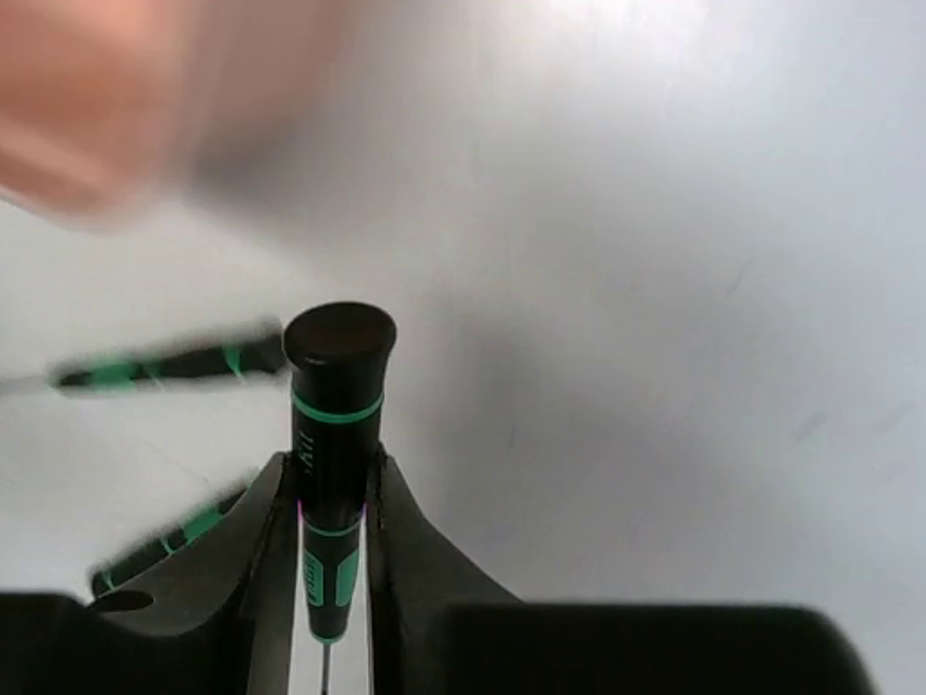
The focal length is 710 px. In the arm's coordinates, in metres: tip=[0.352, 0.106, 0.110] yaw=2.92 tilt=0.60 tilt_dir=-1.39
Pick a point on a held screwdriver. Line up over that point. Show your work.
Held screwdriver: at (336, 452)
Going straight down, the gripper lands at: (421, 348)
Offset right in the picture ~ 0.006 m (measured in the arm's xy plane; from this camera angle, the point appears left of the landing spot)
Offset up in the picture ~ 0.012 m (measured in the arm's xy plane; from this camera angle, the point appears below the landing spot)
Picture right, in the arm's axes = (cos(yaw), sin(yaw)) = (cos(2.92), sin(2.92)) = (-0.976, 0.220)
Picture up, in the arm's axes = (-sin(yaw), cos(yaw)) = (-0.220, -0.976)
Move = offset right * picture right + offset up * picture up = 0.006 * (-0.976, 0.220) + 0.012 * (-0.220, -0.976) = (-0.008, -0.010) m
Goal = tip + move = (0.352, 0.106) + (-0.008, -0.010) = (0.344, 0.096) m
Length of the move = sqrt((-0.008)**2 + (-0.010)**2) = 0.013 m
Lined up to begin with (within 0.02 m)? 0.013 < 0.02, so yes
